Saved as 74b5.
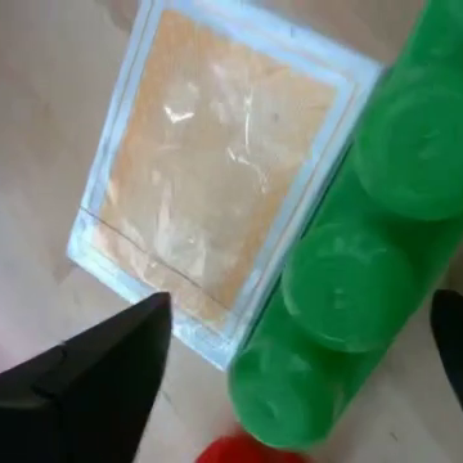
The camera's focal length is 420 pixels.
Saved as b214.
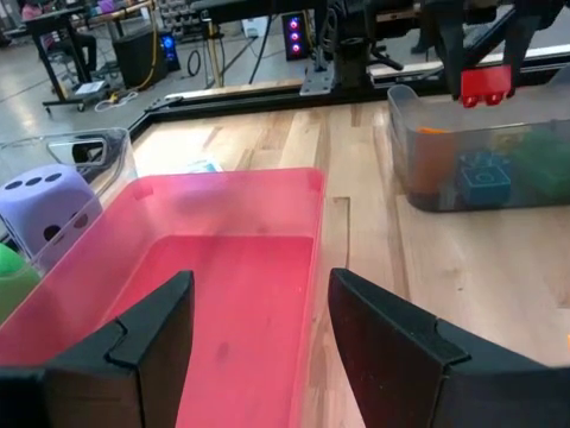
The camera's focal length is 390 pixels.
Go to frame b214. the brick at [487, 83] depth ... 29 cm
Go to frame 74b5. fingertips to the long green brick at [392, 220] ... 4 cm
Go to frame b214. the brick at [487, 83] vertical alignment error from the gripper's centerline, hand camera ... 5 cm up
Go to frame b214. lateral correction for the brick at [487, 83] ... Right
